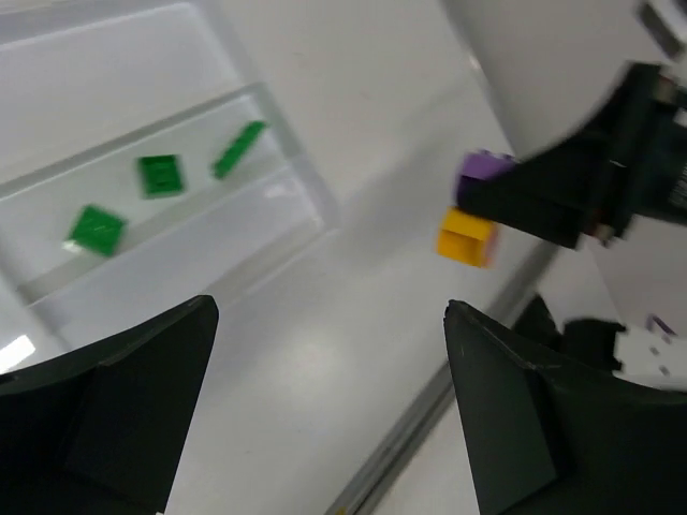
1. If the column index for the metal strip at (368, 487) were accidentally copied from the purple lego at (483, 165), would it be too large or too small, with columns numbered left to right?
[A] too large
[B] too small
[A] too large
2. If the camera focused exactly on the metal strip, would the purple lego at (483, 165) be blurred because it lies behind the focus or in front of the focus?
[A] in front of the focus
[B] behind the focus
[A] in front of the focus
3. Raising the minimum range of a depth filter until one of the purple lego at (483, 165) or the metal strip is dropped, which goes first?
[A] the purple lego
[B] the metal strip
[A] the purple lego
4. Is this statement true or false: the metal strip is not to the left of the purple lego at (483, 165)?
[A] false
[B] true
[A] false
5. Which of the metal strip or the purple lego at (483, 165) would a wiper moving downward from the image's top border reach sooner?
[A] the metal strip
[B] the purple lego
[B] the purple lego
